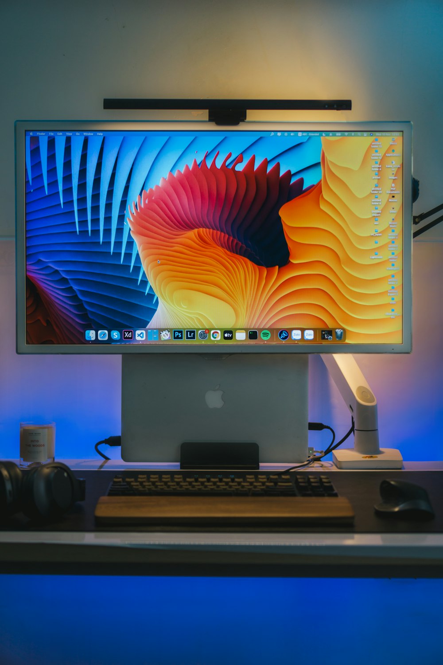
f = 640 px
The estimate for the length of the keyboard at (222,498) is 0.332 m.
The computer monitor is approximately 0.668 m in width.
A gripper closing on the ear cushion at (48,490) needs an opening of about 0.074 m.
